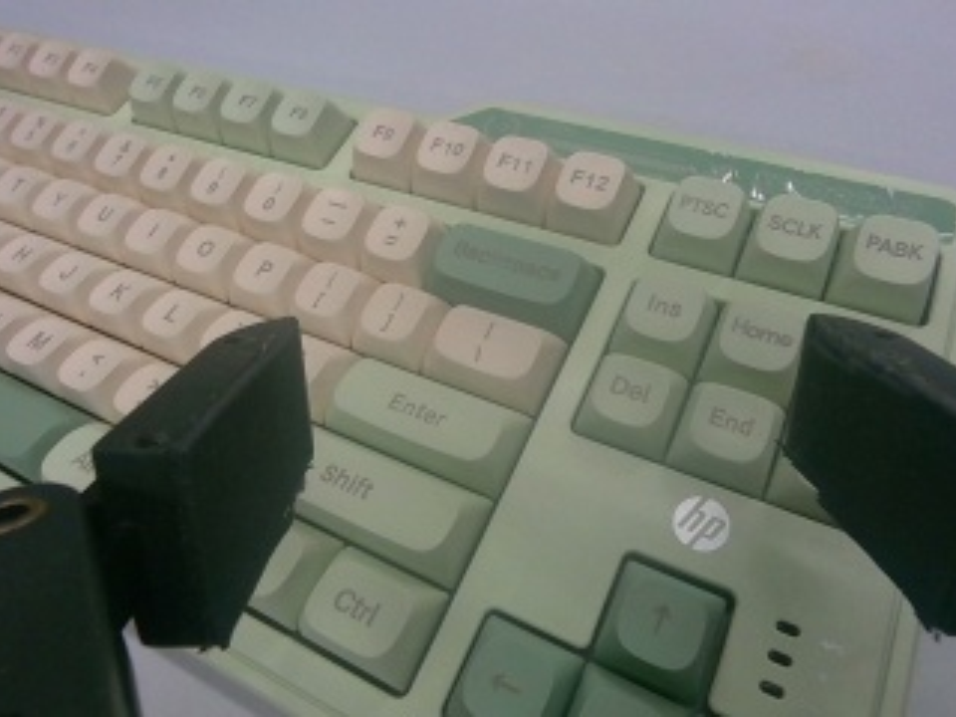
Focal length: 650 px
How long do you think the keycap located at (374, 610) is? I need it in millimetres. 22
please estimate depth for the keycap located at (374, 610)
I need it in millimetres. 111
